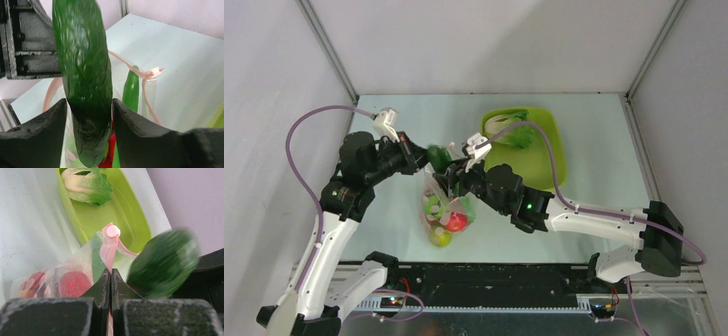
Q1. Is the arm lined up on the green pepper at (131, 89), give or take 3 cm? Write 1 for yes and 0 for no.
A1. 0

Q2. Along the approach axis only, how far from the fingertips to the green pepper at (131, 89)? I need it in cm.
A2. Approximately 3.4 cm.

